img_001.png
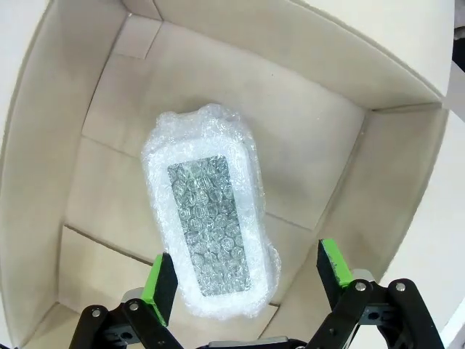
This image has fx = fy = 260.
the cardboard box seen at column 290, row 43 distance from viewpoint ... 16.1 cm.
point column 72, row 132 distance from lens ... 20.5 cm.
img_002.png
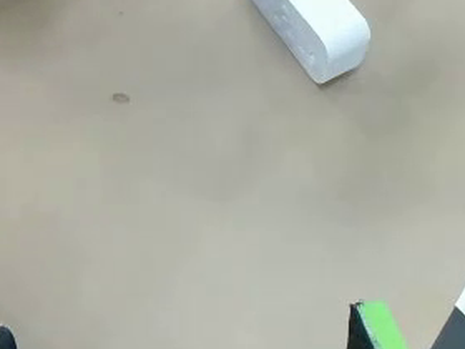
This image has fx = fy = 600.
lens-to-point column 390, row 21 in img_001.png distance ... 10.8 cm.
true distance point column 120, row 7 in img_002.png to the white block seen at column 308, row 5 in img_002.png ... 20.1 cm.
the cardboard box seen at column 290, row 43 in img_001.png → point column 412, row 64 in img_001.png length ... 8.3 cm.
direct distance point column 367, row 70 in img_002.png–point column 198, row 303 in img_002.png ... 27.4 cm.
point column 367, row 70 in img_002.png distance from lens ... 57.2 cm.
